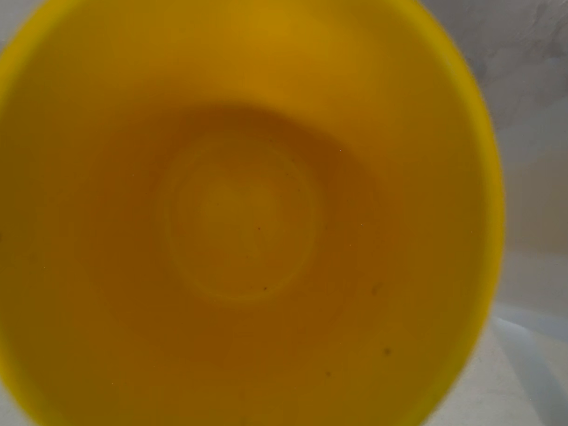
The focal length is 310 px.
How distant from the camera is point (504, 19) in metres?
0.209

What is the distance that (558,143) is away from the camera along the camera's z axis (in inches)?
3.42

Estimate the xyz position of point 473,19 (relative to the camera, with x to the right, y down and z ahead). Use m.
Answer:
(0.119, -0.114, 0.207)

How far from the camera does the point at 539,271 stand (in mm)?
92

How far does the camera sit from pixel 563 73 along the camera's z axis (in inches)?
8.20

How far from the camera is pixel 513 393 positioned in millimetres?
185

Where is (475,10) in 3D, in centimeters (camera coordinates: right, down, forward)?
(12.0, -12.0, 20.8)

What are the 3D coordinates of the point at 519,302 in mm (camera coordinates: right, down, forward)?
(76, 27, 108)

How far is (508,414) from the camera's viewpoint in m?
0.184

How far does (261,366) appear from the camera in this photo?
9.1cm

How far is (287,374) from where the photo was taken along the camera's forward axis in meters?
0.085

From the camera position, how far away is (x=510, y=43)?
208mm
